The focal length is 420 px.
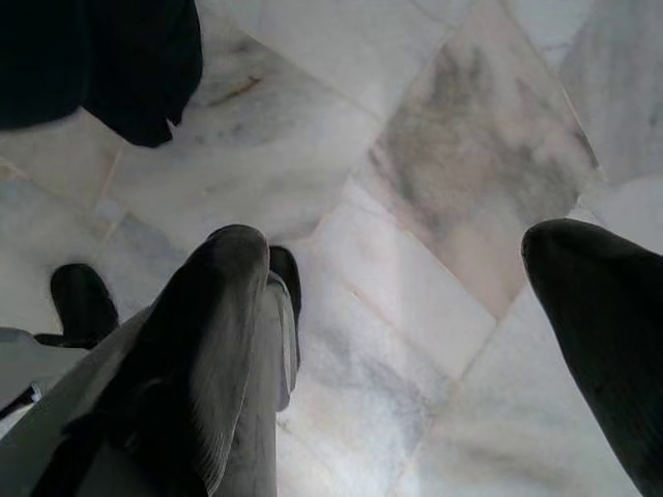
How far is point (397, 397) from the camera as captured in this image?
2.035 ft

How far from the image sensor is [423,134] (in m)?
0.621

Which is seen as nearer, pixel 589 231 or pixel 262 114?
pixel 589 231

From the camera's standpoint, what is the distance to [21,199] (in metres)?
0.585

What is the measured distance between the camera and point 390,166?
2.027 ft

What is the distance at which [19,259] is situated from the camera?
586mm

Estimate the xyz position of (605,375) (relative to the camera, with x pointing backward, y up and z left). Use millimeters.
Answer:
(-74, -23, -48)

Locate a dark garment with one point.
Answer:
(98,63)

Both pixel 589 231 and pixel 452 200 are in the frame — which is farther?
pixel 452 200

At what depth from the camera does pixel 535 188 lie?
63.4 centimetres

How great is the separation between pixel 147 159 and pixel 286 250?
23.5 cm

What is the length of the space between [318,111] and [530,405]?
0.541m

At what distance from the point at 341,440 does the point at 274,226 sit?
0.327 m

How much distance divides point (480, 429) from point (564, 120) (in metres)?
0.483

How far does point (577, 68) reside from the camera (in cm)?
64.0

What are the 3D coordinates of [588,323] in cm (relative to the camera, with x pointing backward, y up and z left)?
(-7.8, -1.4, -4.8)

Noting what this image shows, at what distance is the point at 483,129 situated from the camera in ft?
2.058
